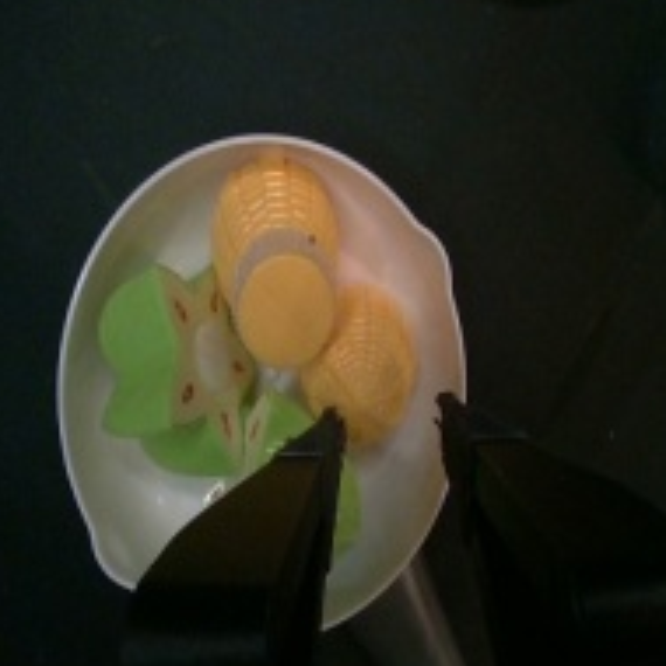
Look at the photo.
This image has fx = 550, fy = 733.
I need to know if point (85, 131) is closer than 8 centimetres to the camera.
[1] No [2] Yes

[1] No

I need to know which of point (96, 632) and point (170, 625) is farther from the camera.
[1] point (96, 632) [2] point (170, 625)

[1] point (96, 632)

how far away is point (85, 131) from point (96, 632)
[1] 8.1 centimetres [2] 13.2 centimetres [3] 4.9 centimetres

[2] 13.2 centimetres

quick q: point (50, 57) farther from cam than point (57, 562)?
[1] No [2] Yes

[1] No

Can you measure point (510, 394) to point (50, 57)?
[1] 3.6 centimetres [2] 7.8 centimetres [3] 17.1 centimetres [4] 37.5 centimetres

[3] 17.1 centimetres

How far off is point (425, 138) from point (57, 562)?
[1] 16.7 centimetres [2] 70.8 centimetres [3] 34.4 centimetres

[1] 16.7 centimetres

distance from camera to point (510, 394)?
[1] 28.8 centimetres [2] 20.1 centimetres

[2] 20.1 centimetres

